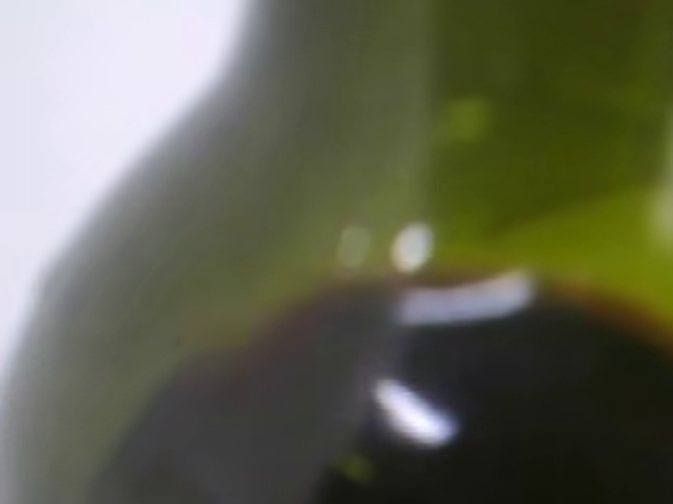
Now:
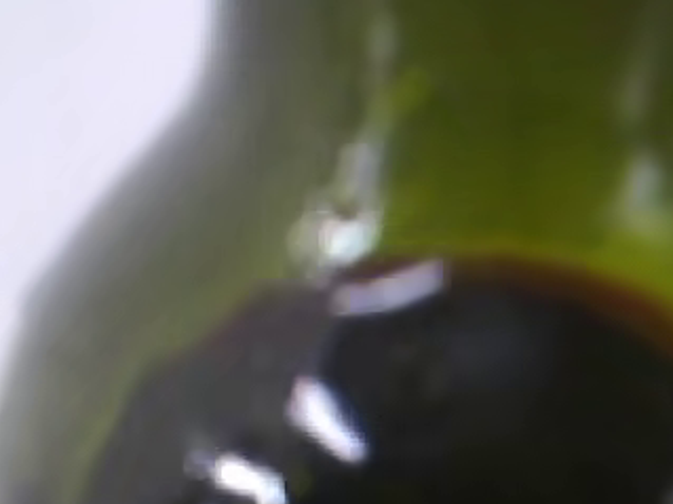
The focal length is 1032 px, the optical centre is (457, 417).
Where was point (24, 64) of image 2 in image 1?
out of view
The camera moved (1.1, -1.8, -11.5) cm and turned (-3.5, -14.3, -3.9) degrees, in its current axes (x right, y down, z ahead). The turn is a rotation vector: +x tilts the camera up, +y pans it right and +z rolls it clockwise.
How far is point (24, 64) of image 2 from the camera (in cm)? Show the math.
Match in image 1: out of view, so can't triangulate
Depth ≈ 36.5 cm
